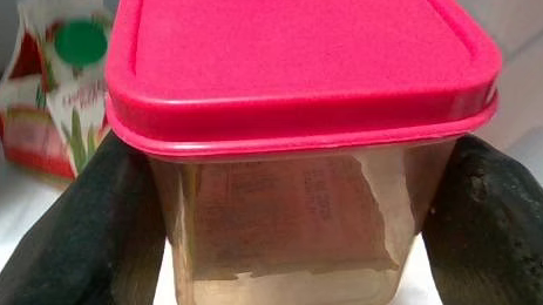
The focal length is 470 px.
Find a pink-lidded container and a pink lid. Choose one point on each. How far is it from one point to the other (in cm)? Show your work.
Pink-lidded container: pixel (298, 78), depth ~ 6.9 cm
Pink lid: pixel (283, 28), depth ~ 8.4 cm
Difference in the image plane ~ 0.9 cm
Depth difference = 8.4 - 6.9 = 1.5 cm
Straight-line distance = sqrt(difference in the image plane**2 + depth difference**2) = sqrt(0.9**2 + 1.5**2) = 1.7 cm
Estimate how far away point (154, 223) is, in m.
0.08
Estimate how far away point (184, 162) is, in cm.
6.8
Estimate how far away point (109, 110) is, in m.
0.07
